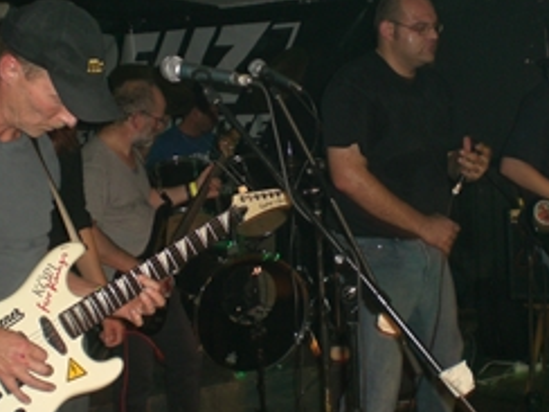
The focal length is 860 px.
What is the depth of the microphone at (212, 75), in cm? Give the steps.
Opposite edges: (159, 67), (249, 74)
Real size parallel to the image plane ≈ 18.6 cm
Size in pixels = √((249 - 159)² + (74 - 67)²) = 90 px
Depth = focal length × real size / size in pixels = 860 × 18.6 / 90 = 177.7 cm
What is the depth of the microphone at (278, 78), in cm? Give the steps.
Opposite edges: (248, 64), (303, 92)
Real size parallel to the image plane ≈ 17.6 cm
Size in pixels = √((303 - 248)² + (92 - 64)²) = 62 px
Depth = focal length × real size / size in pixels = 860 × 17.6 / 62 = 244.1 cm
